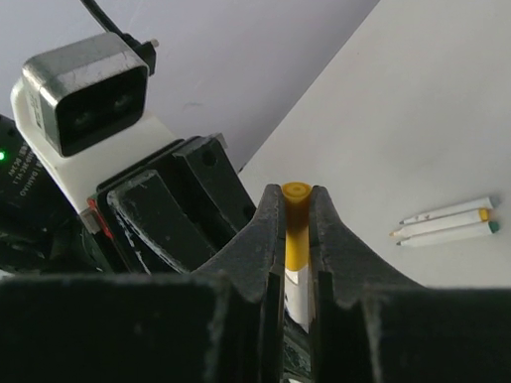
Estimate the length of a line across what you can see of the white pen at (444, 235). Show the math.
True span ≈ 11.0 cm
Opposite edges: (397, 244), (498, 226)
Span in the image = √((498 − 397)² + (244 − 226)²) = 103 px
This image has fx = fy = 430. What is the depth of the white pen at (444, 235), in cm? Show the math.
Depth = focal length × true span ÷ span in the image = 430 × 11.0 ÷ 103 = 45.9 cm
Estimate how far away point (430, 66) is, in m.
0.59
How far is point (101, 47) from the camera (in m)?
0.17
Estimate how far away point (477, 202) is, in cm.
44.1
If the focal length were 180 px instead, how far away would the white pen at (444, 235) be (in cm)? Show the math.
Depth = focal length × true span ÷ span in the image = 180 × 11.0 ÷ 103 = 19.2 cm
